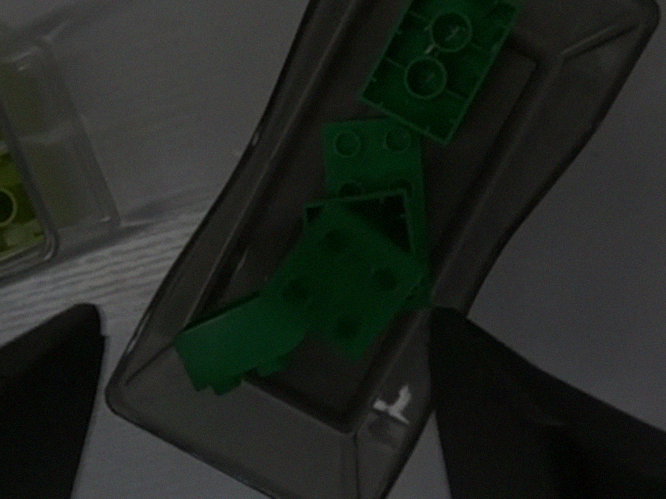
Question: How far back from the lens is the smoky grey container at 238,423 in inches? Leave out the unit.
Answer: 8.7

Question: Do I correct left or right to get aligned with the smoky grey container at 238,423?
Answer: left

